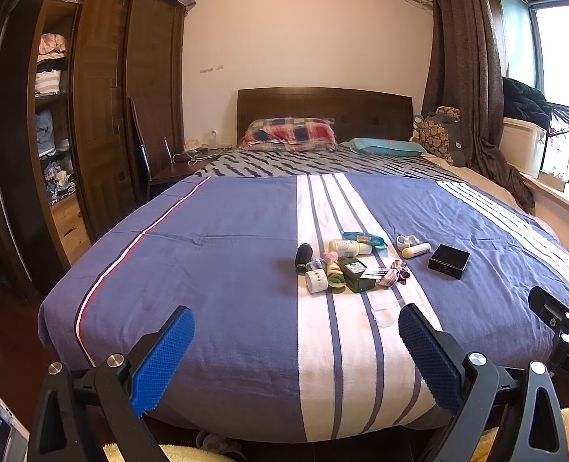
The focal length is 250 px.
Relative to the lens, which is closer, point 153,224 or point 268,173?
point 153,224

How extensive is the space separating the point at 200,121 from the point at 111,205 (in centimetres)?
116.1

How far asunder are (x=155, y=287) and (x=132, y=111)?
58.90 inches

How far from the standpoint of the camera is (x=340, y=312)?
0.34 m

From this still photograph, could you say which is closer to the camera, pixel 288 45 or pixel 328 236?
pixel 328 236

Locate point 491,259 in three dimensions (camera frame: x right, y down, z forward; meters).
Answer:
(0.459, 0.061, 0.417)

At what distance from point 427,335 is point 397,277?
32.3 cm

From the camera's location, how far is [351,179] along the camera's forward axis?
0.97 meters

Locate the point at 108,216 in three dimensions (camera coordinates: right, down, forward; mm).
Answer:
(-1108, -98, 1296)

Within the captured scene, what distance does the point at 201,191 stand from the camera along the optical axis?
2.908 feet

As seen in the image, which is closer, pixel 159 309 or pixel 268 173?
pixel 159 309

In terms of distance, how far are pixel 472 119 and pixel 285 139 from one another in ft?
4.35

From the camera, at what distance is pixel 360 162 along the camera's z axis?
52.42 inches

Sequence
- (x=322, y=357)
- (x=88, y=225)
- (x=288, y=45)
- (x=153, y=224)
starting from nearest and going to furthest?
(x=322, y=357)
(x=153, y=224)
(x=88, y=225)
(x=288, y=45)

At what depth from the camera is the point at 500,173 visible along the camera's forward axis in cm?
102.5

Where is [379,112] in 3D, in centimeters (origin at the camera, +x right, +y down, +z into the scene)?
(78.4, -99.9, 183.3)

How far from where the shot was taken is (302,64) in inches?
70.23

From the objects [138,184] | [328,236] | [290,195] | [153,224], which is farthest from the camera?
[138,184]

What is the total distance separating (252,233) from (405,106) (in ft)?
6.44

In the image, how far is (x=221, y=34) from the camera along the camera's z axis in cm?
168.7

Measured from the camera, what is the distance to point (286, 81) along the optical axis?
6.100 feet

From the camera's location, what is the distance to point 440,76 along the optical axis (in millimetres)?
1551

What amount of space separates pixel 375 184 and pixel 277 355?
0.79 metres
